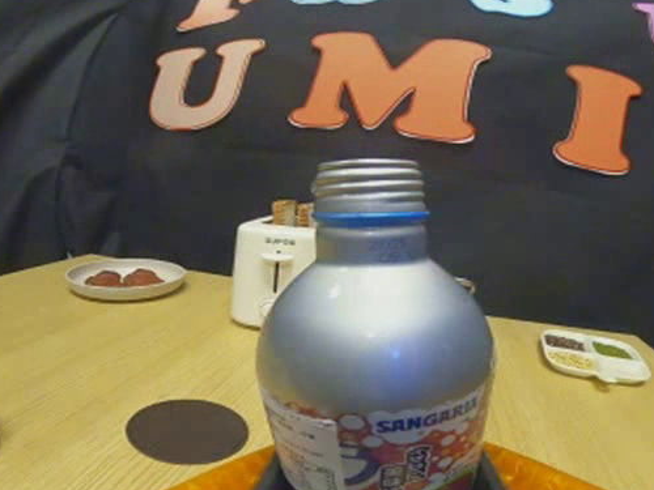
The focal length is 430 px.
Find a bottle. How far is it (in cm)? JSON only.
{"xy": [373, 361], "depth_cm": 9.3}
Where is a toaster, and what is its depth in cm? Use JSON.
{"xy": [274, 247], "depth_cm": 52.8}
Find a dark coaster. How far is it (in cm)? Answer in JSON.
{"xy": [181, 430], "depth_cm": 31.6}
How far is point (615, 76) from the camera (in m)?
0.628
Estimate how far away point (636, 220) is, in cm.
72.2
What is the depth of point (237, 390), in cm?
40.8
